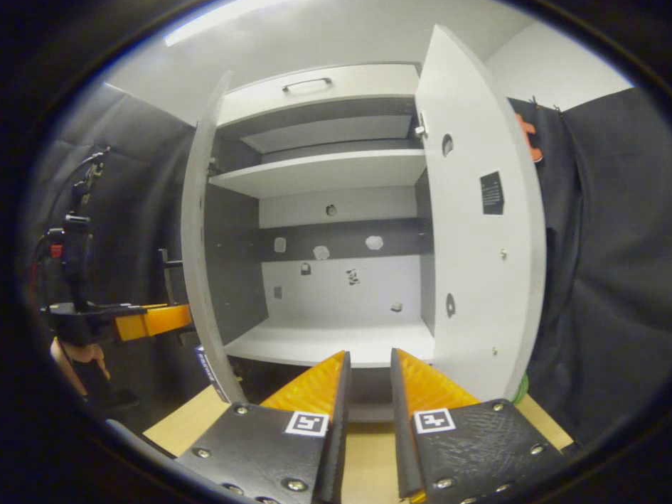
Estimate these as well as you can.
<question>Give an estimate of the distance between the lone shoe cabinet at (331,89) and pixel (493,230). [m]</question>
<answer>Approx. 0.479m</answer>
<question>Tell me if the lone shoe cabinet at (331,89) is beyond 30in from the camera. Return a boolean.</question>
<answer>False</answer>
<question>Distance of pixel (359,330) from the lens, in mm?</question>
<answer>Approx. 591mm</answer>
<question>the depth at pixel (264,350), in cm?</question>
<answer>Approx. 48.4cm</answer>
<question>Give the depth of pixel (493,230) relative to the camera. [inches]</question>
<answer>Approx. 6.2in</answer>
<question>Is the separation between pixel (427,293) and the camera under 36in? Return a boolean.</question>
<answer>True</answer>
